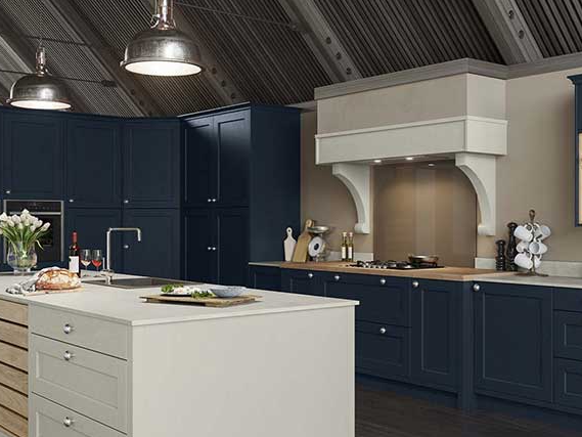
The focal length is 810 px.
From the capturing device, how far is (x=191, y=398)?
3349 millimetres

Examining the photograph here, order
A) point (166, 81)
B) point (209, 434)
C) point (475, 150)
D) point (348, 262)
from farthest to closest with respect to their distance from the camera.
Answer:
point (166, 81) → point (348, 262) → point (475, 150) → point (209, 434)

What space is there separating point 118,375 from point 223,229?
4.58 metres

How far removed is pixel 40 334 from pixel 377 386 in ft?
10.1

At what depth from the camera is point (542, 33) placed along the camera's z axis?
19.0 ft

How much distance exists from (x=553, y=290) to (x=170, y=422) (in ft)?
9.29

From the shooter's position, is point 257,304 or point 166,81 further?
point 166,81

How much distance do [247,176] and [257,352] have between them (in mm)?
4078

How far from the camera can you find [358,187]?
7045 mm

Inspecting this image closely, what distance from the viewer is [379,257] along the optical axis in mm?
7046

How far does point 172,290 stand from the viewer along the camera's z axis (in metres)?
4.07

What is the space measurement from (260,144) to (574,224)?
311 centimetres

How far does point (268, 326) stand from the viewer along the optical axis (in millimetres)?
3589

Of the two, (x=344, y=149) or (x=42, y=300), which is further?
(x=344, y=149)

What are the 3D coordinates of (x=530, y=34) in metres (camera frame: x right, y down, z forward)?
(1.72, -1.32, 5.83)

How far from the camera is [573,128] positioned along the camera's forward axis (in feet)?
18.3

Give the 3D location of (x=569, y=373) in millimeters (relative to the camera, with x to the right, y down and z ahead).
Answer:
(1716, 953, 4993)

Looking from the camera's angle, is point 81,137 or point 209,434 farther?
point 81,137

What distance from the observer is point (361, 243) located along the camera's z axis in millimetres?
7258

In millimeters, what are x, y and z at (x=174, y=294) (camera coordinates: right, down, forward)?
(-564, 366, 3925)

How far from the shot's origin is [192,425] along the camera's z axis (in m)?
3.35

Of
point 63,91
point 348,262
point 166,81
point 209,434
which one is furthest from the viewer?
point 166,81

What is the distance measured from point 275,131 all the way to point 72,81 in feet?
13.5
